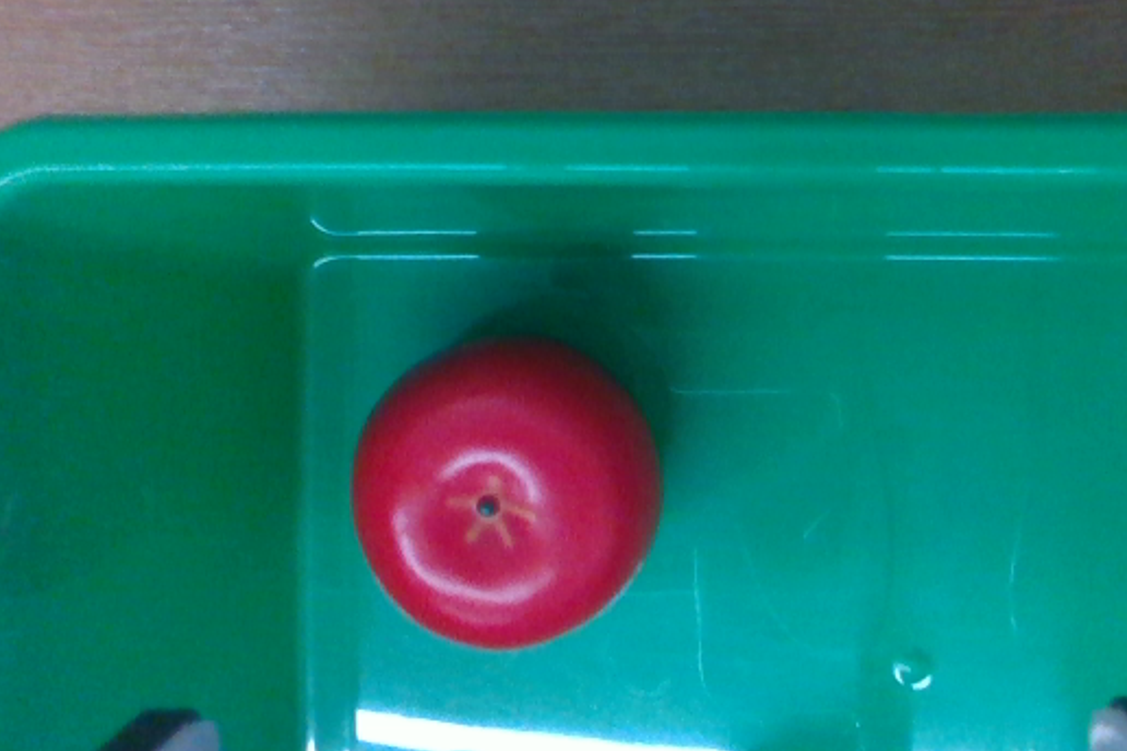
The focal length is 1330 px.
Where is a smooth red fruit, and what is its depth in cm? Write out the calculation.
Pixel: (507, 466)
Endpoints: (370, 560), (646, 423)
Apparent span = √((646 − 370)² + (560 − 423)²) = 308 px
Real span ≈ 7.2 cm
Distance = focal length × real span / apparent span = 1330 × 7.2 / 308 = 31.1 cm
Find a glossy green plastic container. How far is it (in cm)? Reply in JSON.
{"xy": [992, 389], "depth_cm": 36.8}
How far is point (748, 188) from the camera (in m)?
0.252
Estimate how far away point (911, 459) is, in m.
0.370
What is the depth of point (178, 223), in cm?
29.4
